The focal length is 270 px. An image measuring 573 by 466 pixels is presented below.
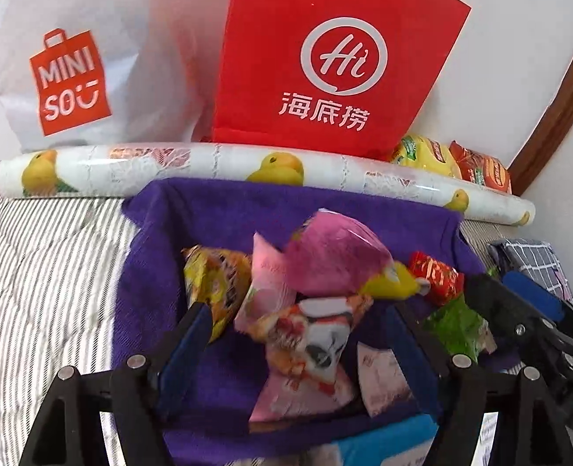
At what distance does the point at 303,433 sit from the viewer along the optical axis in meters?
0.120

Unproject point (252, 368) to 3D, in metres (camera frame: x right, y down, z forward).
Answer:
(-0.024, 0.092, 0.167)

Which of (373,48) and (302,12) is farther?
(373,48)

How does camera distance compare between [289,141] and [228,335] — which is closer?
[228,335]

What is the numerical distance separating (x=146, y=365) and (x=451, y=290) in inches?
10.26

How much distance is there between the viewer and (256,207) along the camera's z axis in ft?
0.804

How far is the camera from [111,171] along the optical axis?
20.1cm

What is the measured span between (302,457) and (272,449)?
0.041 m

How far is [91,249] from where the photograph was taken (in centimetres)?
19.6

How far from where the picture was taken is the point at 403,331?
9.0 cm

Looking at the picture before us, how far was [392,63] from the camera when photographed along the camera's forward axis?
0.700 feet

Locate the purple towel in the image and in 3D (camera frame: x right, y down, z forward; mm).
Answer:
(233,212), at (-48, -19, 240)

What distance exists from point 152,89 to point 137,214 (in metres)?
0.115

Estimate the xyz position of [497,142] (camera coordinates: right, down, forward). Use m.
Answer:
(0.471, -0.207, 0.443)

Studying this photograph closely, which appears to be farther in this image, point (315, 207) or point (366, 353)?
point (315, 207)

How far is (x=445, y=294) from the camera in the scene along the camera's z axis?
0.733 ft

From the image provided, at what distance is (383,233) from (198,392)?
0.235 m

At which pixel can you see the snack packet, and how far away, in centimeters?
(338, 254), 18.0 centimeters

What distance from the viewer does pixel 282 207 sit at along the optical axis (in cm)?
25.2
